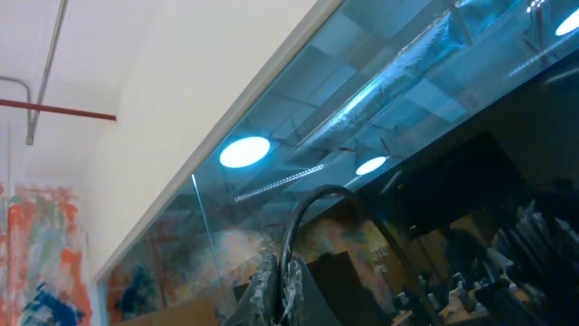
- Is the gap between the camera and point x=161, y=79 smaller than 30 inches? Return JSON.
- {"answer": false}
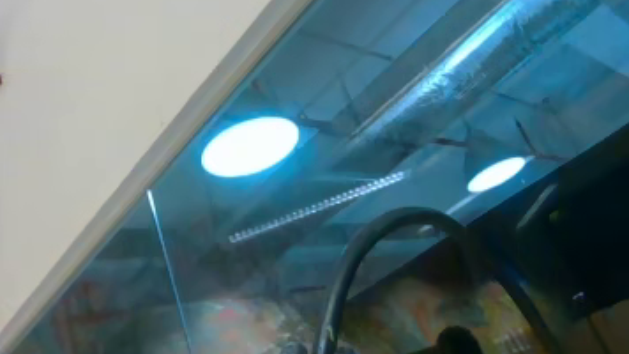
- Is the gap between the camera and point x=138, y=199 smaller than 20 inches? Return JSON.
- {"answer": false}
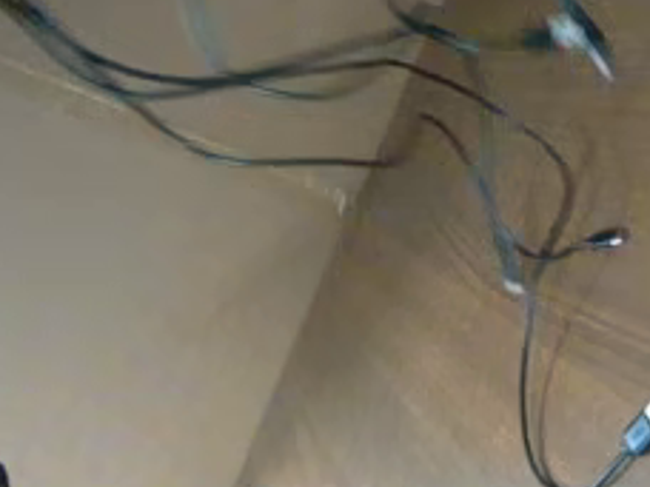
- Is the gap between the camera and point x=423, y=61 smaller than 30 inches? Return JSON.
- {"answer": false}
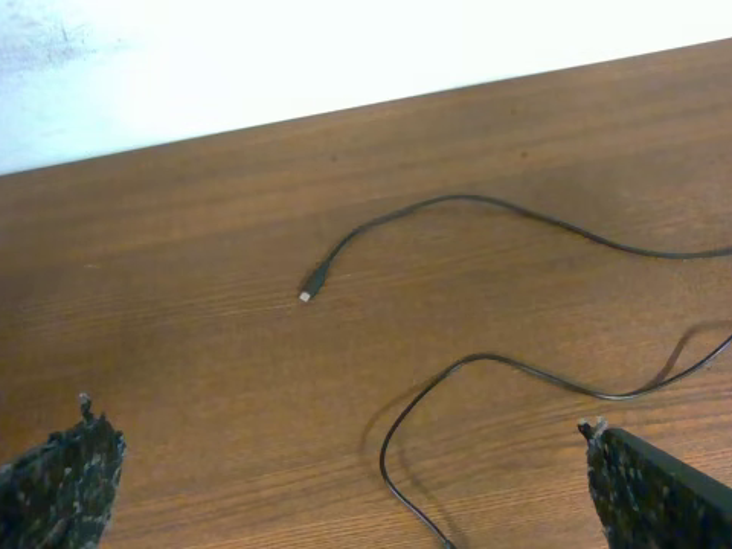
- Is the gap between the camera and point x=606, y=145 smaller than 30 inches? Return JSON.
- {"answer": true}
